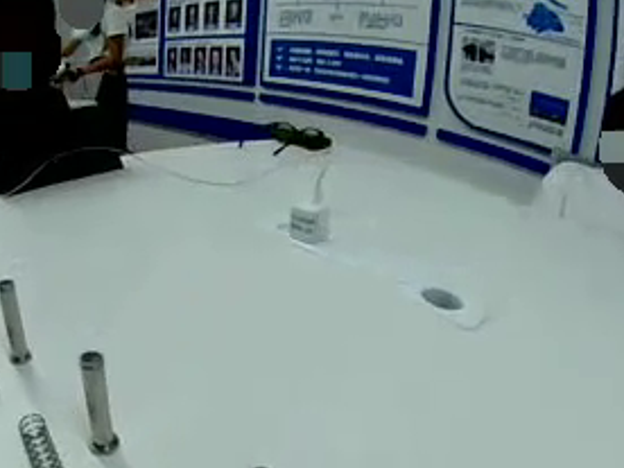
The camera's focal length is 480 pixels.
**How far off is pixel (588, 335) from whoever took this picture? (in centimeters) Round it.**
About 42 cm

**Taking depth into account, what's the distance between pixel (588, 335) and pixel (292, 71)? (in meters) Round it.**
About 2.65 m

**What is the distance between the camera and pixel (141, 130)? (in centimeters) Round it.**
About 414 cm

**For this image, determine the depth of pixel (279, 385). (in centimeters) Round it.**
About 29 cm

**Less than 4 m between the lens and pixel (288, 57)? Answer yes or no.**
Yes

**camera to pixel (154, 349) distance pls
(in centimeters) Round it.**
About 30 cm

